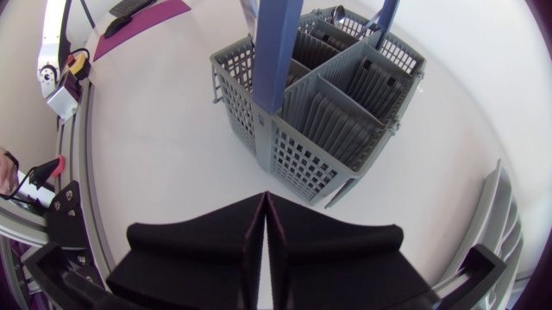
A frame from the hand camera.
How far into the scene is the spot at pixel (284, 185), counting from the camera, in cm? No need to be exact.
I'd say 22 cm.
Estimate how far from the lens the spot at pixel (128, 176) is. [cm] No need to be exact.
The spot at pixel (128, 176) sits about 22 cm away.
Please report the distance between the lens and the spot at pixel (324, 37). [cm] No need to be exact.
It's roughly 23 cm from the lens.
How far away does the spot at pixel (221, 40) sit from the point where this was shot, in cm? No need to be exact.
Around 36 cm.
